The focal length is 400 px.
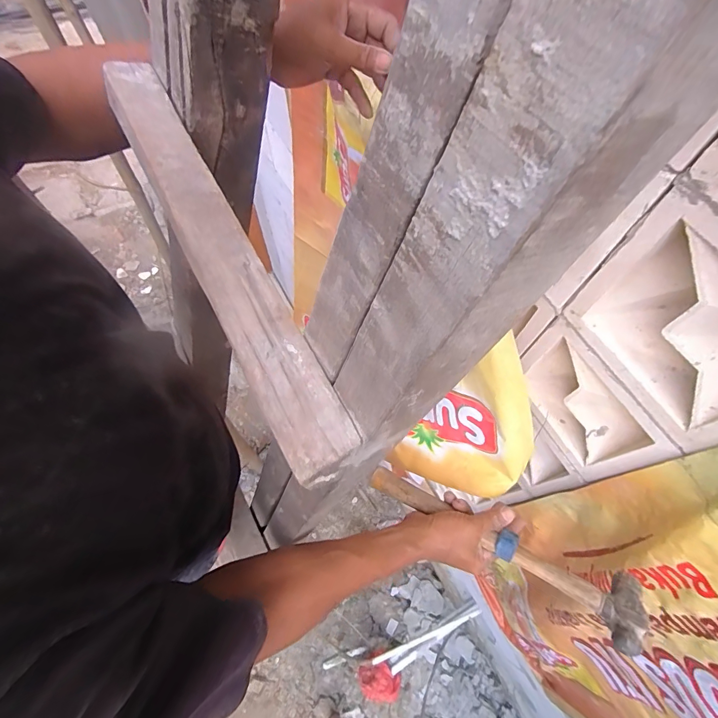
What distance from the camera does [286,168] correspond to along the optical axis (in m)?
1.266

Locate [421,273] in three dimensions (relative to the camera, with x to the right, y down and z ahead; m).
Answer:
(0.023, -0.032, 0.149)

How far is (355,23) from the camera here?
0.378 meters

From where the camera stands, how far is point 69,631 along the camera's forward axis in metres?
0.149

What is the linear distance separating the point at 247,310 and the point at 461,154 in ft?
0.557

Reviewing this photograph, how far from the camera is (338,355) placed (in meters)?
0.224

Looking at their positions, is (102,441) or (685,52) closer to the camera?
(685,52)

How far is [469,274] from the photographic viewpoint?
131mm

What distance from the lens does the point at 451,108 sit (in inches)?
4.68

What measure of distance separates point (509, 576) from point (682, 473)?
80.0 centimetres

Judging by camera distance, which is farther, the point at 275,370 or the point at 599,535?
the point at 599,535

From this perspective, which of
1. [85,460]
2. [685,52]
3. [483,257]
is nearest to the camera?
[685,52]

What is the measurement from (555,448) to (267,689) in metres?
1.989

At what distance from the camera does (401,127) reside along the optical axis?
0.137 m

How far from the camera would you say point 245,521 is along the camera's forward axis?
54.4cm

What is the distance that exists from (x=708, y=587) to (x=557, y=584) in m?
0.160

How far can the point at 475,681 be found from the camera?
1858 mm

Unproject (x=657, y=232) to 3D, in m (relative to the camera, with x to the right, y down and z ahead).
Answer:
(0.257, -0.109, 0.343)

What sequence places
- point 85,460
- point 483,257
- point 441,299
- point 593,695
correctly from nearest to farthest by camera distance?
point 483,257, point 441,299, point 85,460, point 593,695

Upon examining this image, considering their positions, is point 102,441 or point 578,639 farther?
point 578,639

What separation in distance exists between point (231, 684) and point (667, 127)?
1.120 ft

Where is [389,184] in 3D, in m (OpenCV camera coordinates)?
(0.011, -0.066, 0.150)

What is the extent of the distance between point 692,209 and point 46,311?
1.434 ft
